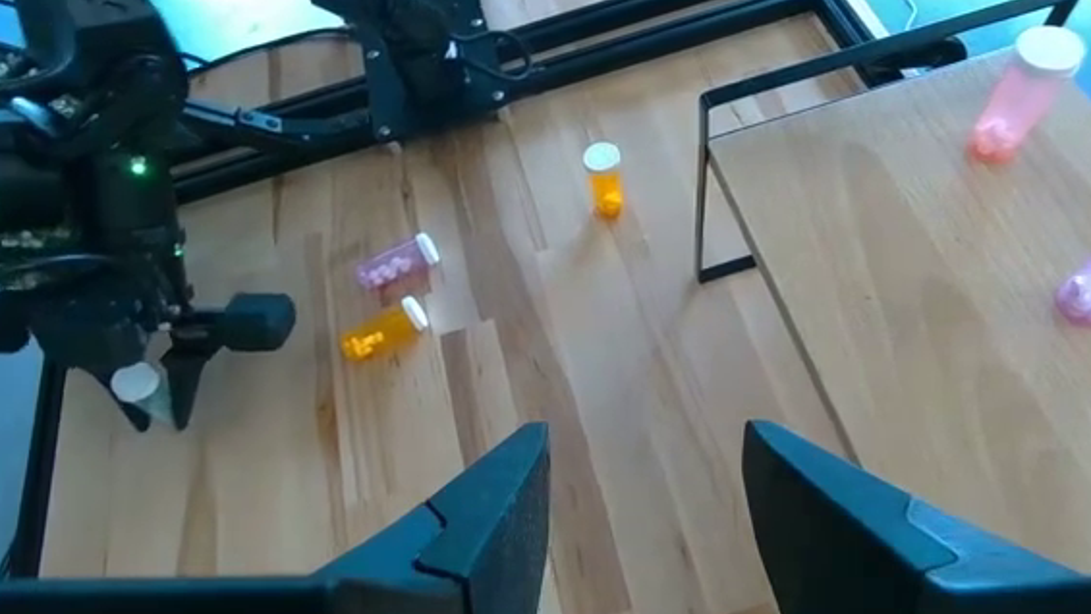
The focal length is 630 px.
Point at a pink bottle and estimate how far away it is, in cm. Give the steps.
Location: (1051, 49)
Edge pixels: (998, 82), (1049, 106)
Size in the image = √((1049 − 998)² + (106 − 82)²) = 56 px
Actual size ≈ 2.5 cm
Distance = focal length × actual size ÷ size in the image = 630 × 2.5 ÷ 56 = 28.1 cm
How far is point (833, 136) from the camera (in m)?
0.338
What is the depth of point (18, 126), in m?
0.319
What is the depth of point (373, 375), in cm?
47.7
